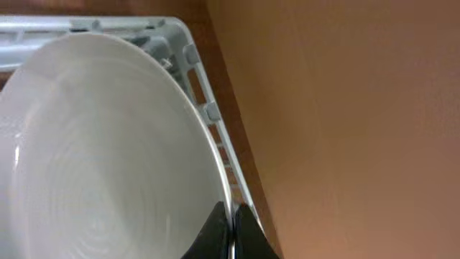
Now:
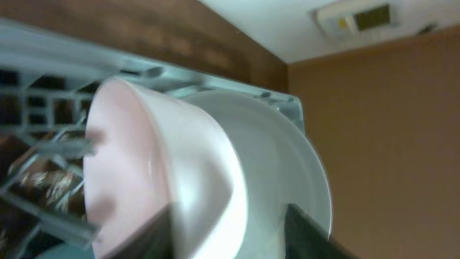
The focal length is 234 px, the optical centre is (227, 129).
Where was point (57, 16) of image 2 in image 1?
out of view
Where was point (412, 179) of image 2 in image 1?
[354, 77]
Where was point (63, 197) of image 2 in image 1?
out of view
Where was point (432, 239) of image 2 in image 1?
[383, 136]
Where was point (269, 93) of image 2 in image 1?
[98, 22]
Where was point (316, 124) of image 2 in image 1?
[248, 45]
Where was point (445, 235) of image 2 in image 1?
[396, 128]
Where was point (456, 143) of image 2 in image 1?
[394, 17]
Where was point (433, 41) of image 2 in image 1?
out of view
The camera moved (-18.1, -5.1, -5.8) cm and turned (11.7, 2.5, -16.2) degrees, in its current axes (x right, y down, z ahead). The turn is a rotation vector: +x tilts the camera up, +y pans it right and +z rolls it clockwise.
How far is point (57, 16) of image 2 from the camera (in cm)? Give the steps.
Match in image 1: out of view, so can't triangulate
Depth by eye ≈ 21.0 cm
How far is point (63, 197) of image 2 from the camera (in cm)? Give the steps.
Match in image 1: out of view, so can't triangulate
Depth by eye ≈ 19.7 cm
